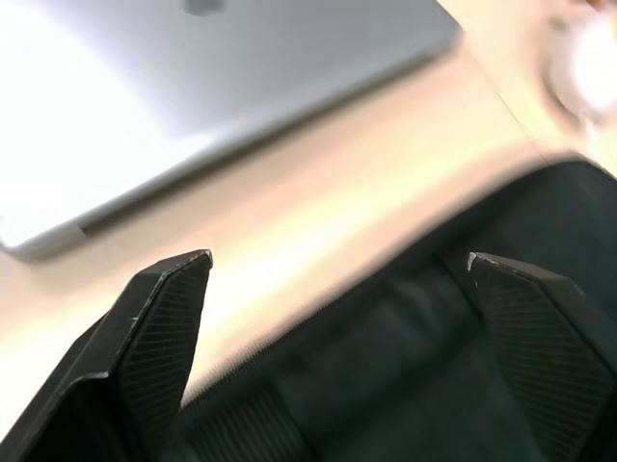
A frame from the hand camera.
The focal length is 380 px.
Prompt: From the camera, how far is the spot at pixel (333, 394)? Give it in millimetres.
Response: The depth is 172 millimetres.

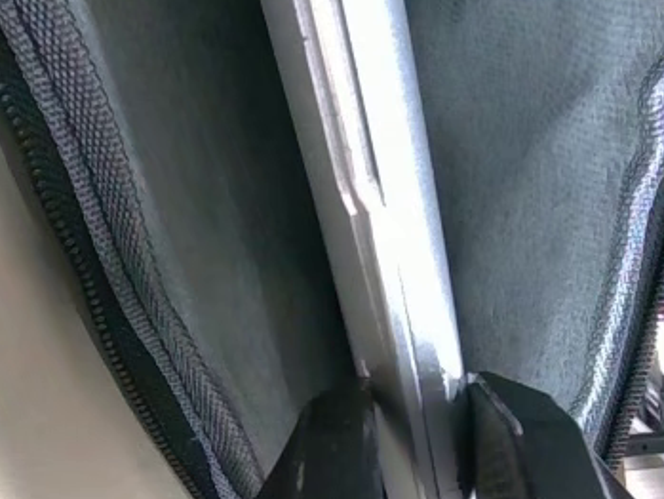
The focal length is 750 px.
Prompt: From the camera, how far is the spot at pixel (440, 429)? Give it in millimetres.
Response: The depth is 88 millimetres.

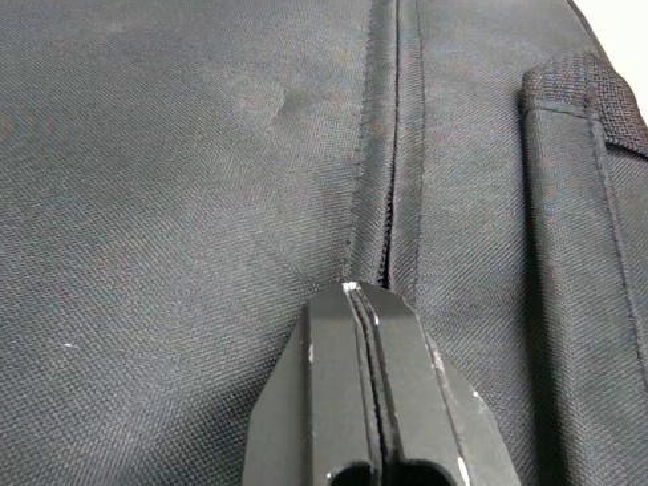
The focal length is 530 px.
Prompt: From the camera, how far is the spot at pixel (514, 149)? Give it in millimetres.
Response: The depth is 135 millimetres.

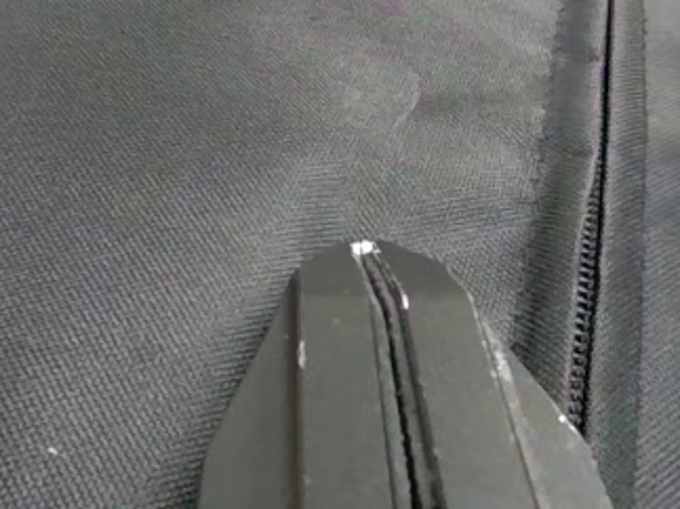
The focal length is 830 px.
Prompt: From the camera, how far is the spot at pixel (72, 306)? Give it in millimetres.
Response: The depth is 91 millimetres.

